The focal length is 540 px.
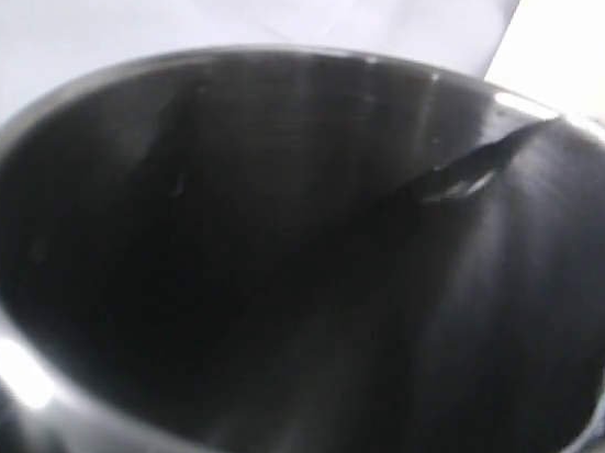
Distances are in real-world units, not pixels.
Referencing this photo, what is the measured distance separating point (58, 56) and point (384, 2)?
11.14 inches

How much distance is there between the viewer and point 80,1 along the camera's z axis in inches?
14.69

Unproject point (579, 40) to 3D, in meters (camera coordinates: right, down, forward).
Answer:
(0.238, -0.161, 0.460)

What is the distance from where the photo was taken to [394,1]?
0.494 m

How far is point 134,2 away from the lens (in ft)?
1.280

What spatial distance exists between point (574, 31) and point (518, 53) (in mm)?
57

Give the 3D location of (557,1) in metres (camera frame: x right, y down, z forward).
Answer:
(0.246, -0.218, 0.516)

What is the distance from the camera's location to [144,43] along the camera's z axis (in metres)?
0.392

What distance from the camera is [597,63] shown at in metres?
0.427

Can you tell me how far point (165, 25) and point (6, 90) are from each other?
0.118 m

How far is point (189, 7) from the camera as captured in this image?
40.9 cm

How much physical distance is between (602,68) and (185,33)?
0.325 meters

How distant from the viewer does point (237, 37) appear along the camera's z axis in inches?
16.77

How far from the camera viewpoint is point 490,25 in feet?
1.811

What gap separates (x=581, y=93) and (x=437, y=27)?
0.517 ft

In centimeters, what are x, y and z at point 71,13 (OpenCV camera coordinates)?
(-15.6, -14.5, 37.0)

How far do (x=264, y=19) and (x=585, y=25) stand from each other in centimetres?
27.8

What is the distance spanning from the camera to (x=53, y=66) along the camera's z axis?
364 millimetres
